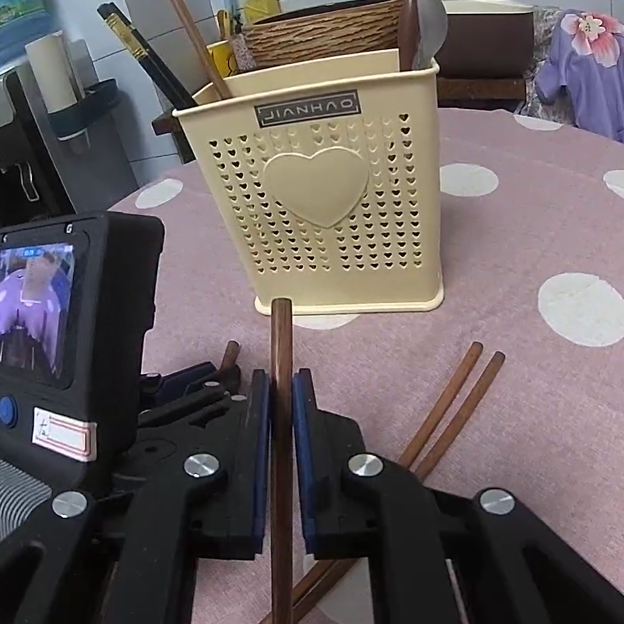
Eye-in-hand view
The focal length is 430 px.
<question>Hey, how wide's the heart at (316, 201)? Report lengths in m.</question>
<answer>It's about 0.056 m across.</answer>
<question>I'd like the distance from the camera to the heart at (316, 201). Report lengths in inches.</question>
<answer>9.1 in or so.</answer>
